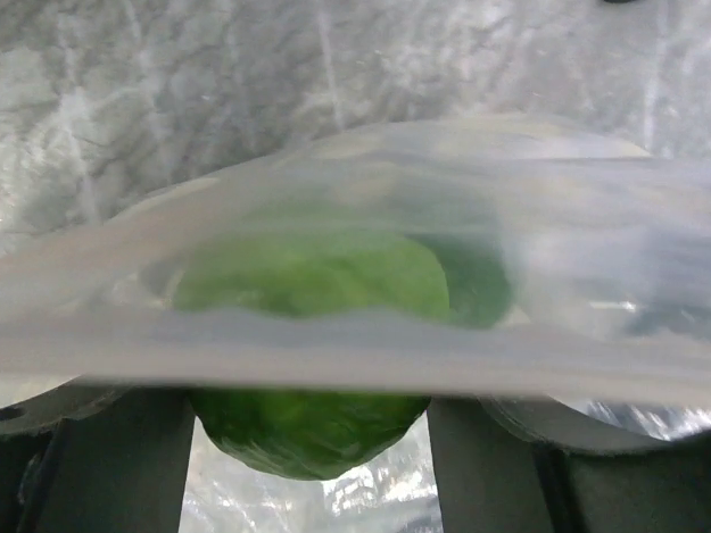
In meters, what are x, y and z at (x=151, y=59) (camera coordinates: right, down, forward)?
(-0.073, -0.075, 0.174)

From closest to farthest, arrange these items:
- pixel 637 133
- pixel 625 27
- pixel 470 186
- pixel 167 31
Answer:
1. pixel 167 31
2. pixel 470 186
3. pixel 625 27
4. pixel 637 133

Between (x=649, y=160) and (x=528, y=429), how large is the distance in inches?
12.06

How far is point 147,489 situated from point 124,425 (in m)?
0.019

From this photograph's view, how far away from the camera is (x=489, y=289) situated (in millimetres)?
255

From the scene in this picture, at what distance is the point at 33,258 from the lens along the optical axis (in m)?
0.164

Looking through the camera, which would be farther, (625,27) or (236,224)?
(625,27)

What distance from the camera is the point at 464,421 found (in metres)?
0.097

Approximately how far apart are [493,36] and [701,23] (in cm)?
18.0

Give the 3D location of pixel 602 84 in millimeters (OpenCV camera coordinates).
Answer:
(143, -106, 289)

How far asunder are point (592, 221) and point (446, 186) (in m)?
0.099

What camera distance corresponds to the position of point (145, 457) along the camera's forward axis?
0.092m

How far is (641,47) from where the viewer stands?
299 millimetres

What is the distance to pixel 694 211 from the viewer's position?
325 mm

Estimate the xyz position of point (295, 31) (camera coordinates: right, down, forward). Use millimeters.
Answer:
(-24, -95, 197)

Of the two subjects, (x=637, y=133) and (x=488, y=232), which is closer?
(x=488, y=232)

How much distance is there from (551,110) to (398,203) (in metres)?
0.112

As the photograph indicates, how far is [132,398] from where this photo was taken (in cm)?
8.7

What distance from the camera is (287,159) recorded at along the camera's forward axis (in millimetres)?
205

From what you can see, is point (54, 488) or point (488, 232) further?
point (488, 232)

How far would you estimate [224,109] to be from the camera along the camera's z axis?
18.9 centimetres

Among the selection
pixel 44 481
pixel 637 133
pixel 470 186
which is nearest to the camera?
pixel 44 481

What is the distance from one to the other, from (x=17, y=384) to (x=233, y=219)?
95 mm
